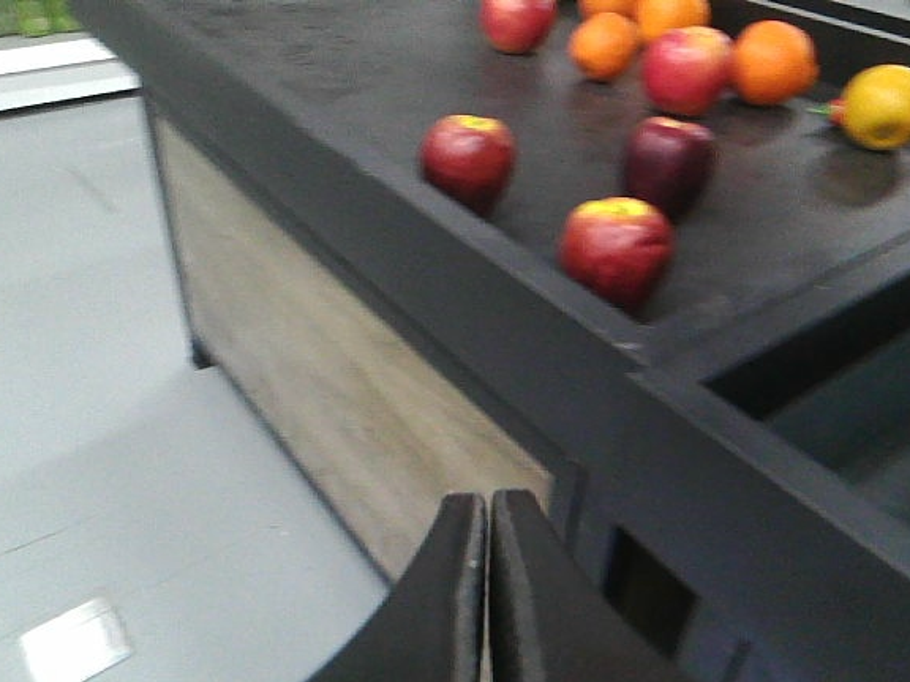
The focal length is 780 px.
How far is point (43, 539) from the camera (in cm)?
125.2
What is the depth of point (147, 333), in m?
1.671
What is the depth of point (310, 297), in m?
0.829
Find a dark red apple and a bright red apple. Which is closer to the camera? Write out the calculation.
Dark red apple: at (470, 150), depth ≈ 64.9 cm
Bright red apple: at (686, 63), depth ≈ 85.8 cm
Comparison: 64.9 < 85.8
Closer to the camera: dark red apple
